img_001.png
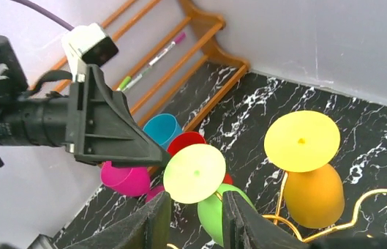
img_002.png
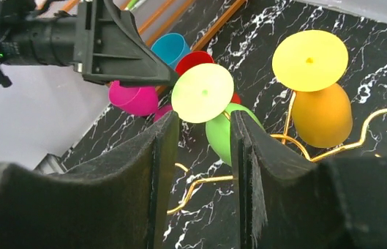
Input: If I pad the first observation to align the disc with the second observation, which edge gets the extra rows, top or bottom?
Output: bottom
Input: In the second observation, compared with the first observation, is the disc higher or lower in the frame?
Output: higher
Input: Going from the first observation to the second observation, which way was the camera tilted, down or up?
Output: down
